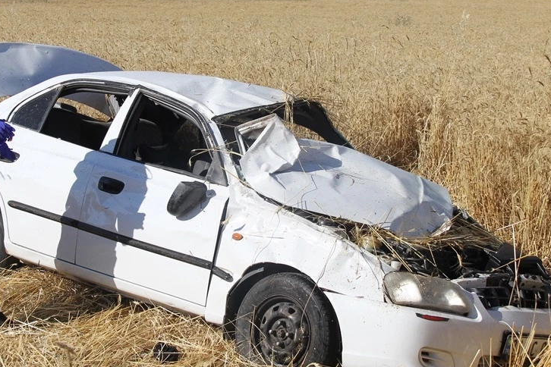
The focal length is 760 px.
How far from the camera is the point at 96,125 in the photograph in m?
5.52

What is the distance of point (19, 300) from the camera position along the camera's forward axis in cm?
483

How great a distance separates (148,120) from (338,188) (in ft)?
5.10

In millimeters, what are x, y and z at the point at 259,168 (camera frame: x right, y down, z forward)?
(-88, -82, 4239)

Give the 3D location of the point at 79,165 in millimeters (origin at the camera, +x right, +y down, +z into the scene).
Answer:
(-1221, -111, 4655)

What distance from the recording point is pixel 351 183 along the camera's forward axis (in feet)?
14.4

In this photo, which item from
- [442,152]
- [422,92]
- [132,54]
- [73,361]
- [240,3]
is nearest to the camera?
[73,361]

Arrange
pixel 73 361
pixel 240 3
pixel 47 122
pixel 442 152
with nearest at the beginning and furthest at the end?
pixel 73 361
pixel 47 122
pixel 442 152
pixel 240 3

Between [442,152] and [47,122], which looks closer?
[47,122]

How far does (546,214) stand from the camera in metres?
5.64

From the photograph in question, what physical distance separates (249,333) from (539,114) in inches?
167

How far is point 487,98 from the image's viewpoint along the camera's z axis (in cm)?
746

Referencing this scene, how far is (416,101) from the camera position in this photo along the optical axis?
326 inches

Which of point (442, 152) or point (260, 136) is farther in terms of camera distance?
point (442, 152)

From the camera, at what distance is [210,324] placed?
4.54 metres

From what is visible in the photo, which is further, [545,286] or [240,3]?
[240,3]

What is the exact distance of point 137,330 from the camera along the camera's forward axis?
4427mm

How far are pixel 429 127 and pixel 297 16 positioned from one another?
25726 millimetres

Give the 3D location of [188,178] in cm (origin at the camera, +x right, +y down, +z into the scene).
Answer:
(-50, -3, 432)

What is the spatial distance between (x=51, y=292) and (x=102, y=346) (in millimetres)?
963

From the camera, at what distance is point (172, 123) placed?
524 centimetres

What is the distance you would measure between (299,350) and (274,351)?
5.8 inches

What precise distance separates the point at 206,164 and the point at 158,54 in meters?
8.62
